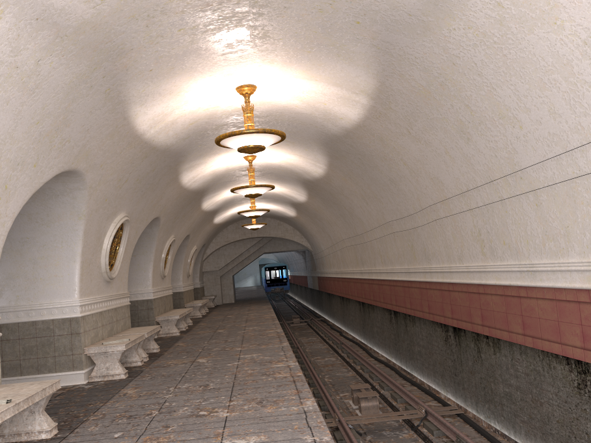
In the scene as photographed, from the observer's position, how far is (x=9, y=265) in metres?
8.36

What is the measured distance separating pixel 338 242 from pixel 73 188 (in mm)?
12212

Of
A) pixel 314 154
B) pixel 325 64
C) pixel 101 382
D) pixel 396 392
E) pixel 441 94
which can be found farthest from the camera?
pixel 314 154

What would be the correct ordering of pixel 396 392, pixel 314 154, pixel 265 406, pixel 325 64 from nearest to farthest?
pixel 265 406, pixel 325 64, pixel 396 392, pixel 314 154

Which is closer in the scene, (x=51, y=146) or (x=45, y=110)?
(x=45, y=110)

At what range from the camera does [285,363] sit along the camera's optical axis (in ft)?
28.0

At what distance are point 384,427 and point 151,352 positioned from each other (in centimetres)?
492

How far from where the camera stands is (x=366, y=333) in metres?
16.8

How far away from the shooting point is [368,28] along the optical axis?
19.4ft

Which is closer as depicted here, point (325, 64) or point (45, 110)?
point (45, 110)

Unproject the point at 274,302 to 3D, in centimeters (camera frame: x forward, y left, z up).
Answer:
(4345, 160, -614)

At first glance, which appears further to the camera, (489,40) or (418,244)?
(418,244)

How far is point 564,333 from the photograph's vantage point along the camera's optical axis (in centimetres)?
569

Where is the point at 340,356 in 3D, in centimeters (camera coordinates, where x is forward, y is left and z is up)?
(1626, -126, -380)

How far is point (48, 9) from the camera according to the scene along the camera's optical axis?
4.41 m

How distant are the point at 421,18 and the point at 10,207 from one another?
4.41 meters

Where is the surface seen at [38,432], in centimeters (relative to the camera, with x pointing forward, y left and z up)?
(537, 243, -199)

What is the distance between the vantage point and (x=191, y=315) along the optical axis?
20369 millimetres

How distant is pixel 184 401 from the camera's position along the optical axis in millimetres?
6531

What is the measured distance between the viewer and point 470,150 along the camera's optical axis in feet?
22.1

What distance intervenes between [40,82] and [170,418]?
3434 mm

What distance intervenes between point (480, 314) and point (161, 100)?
5.11 meters

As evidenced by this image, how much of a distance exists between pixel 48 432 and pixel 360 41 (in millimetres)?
5035
